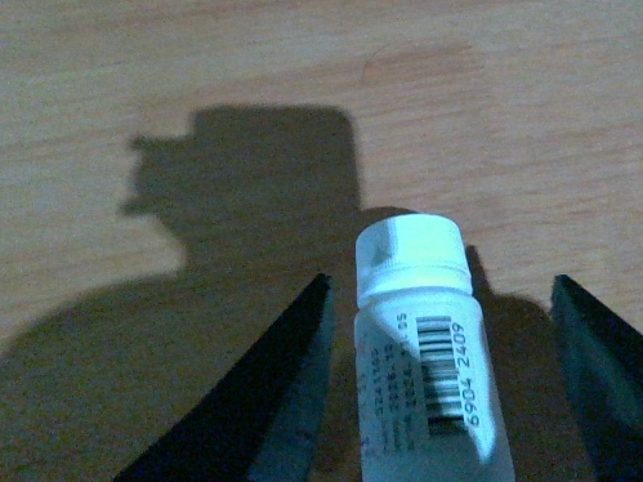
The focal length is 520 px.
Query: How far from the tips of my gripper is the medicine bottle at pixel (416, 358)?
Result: approx. 13 mm
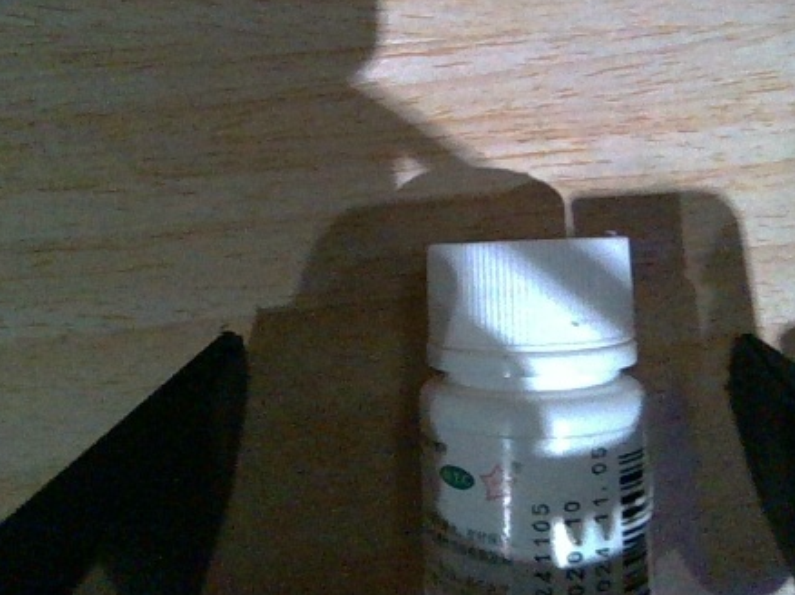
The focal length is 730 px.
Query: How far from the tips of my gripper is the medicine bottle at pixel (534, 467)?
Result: approx. 21 mm
